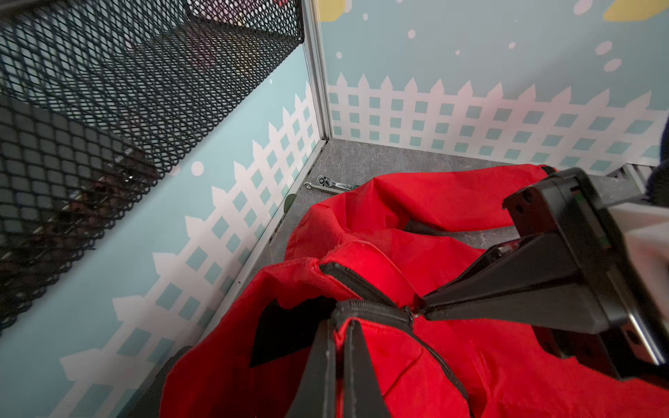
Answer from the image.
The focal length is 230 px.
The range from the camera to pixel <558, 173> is 13.1 centimeters.
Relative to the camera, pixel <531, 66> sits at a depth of 45.4 centimeters.
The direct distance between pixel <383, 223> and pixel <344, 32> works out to 41.9 centimeters.
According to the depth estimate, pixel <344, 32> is 53.2 centimeters from the camera.
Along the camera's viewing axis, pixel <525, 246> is 12.6 centimeters out.
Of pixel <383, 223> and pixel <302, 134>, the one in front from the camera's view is pixel <383, 223>.
